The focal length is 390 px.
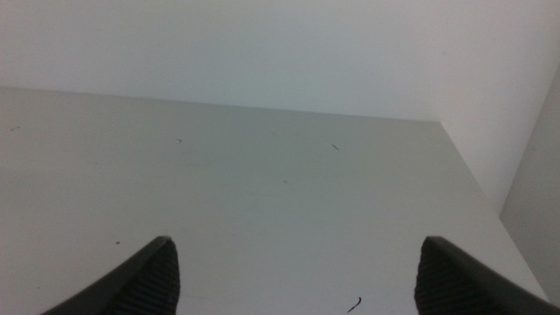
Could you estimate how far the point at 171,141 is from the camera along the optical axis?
529 millimetres

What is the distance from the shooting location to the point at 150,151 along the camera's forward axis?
19.77 inches

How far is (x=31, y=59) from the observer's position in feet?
2.118

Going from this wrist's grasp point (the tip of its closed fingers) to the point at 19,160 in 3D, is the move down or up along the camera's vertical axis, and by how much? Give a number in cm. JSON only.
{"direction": "up", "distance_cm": 3.1}

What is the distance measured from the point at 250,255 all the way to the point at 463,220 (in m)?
0.222

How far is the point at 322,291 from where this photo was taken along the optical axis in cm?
31.6

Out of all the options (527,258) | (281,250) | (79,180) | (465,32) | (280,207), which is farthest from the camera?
(527,258)

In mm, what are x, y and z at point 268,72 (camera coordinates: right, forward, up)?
(-9, 614, 136)

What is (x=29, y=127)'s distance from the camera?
0.547 metres

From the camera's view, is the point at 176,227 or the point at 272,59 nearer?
the point at 176,227

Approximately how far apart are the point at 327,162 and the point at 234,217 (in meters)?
0.160

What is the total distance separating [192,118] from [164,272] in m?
0.512

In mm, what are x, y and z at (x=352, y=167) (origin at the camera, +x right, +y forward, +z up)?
(97, 491, -10)

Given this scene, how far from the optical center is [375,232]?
383 mm

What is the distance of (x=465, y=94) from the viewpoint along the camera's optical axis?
59.9 centimetres

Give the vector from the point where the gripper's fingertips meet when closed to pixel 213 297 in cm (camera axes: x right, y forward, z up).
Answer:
(-5.4, 18.8, -7.4)

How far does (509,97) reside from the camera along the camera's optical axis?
0.594 m

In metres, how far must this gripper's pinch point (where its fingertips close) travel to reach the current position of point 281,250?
0.241

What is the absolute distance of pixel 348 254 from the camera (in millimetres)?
355

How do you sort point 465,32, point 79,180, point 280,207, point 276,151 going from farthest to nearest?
point 465,32, point 276,151, point 79,180, point 280,207

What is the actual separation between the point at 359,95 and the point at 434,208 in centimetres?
25.0

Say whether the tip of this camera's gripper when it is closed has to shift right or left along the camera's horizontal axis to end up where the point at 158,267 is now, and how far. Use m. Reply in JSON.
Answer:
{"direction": "left", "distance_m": 0.036}

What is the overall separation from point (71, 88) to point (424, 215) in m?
0.583

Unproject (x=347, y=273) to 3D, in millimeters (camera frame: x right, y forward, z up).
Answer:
(62, 334, -96)

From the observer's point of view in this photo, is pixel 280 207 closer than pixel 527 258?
Yes

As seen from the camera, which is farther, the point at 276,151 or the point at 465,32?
the point at 465,32

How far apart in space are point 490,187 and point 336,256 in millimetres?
446
